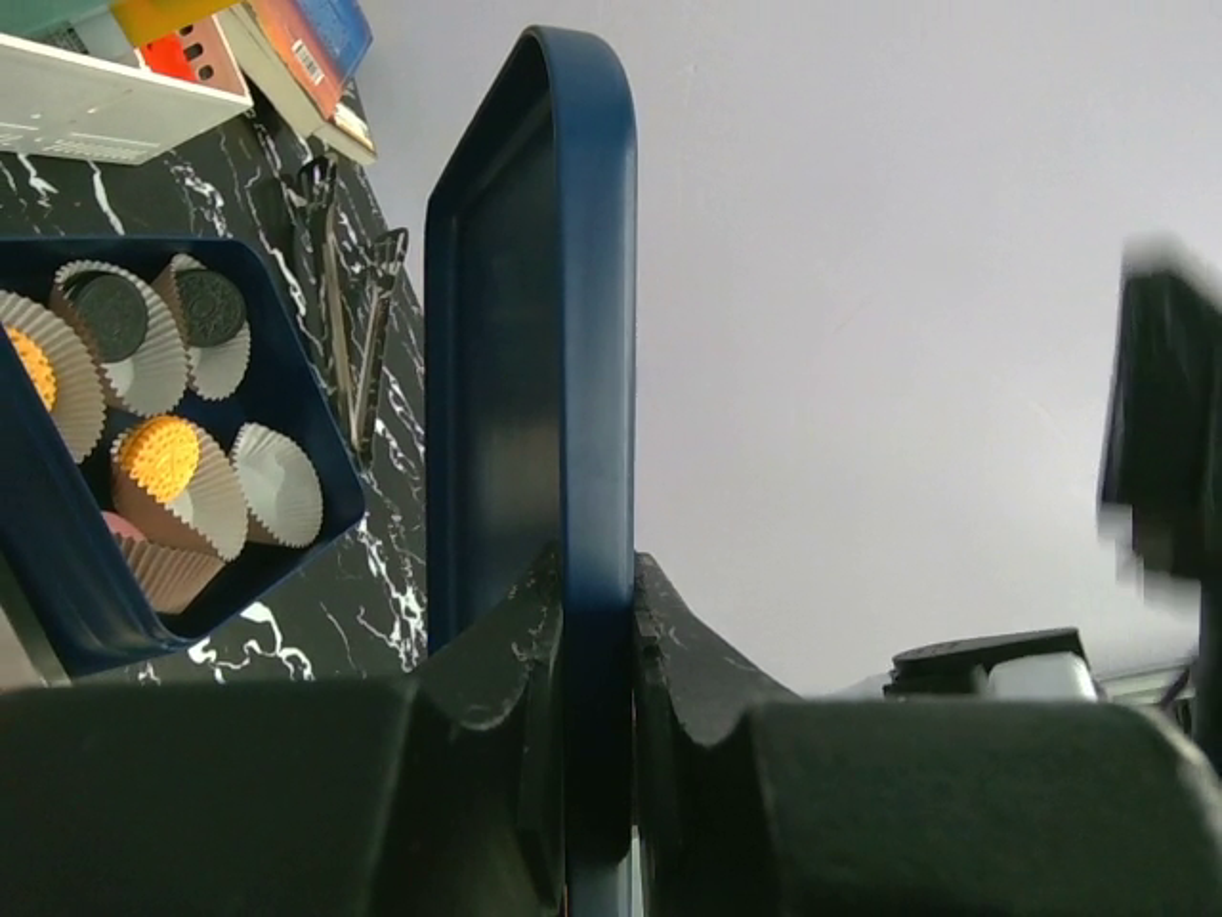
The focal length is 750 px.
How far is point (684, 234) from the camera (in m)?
0.756
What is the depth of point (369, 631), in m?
0.537
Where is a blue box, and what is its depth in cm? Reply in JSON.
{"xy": [100, 621], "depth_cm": 30.9}
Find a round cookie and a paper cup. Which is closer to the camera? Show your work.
Round cookie: pixel (214, 306), depth ≈ 43.3 cm
Paper cup: pixel (79, 411), depth ≈ 33.8 cm
Compare the depths: 33.8 < 43.3
Closer to the camera: paper cup
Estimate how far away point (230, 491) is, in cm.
40.8
